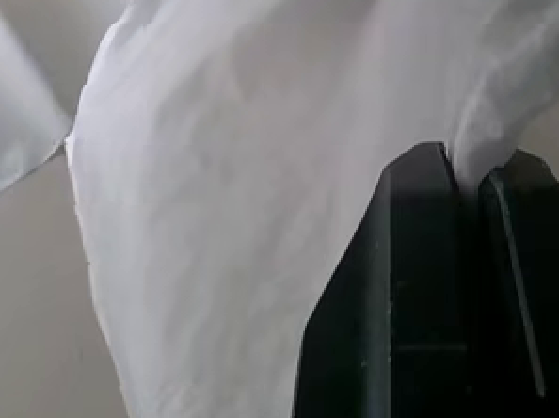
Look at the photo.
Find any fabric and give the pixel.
column 460, row 174

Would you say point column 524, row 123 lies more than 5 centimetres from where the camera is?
Yes

